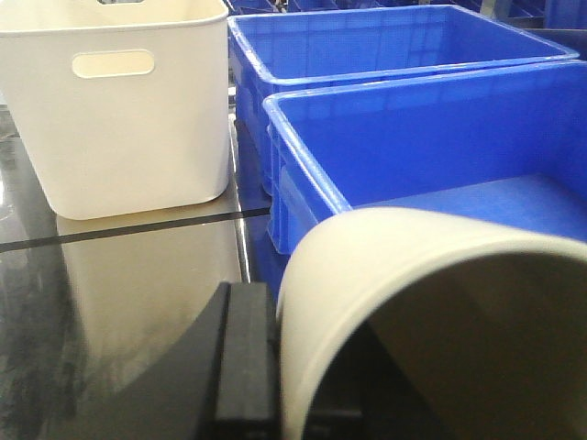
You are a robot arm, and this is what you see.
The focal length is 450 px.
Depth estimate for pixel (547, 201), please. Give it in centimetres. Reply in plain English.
From the lens, pixel (547, 201) is about 58 centimetres away.
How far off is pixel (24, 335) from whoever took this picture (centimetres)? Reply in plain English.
The photo places pixel (24, 335) at a depth of 41 centimetres.
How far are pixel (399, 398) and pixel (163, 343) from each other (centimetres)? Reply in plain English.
distance from pixel (399, 398) to pixel (163, 343) is roughly 37 centimetres
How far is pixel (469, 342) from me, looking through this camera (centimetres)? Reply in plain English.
The scene depth at pixel (469, 342) is 14 centimetres.
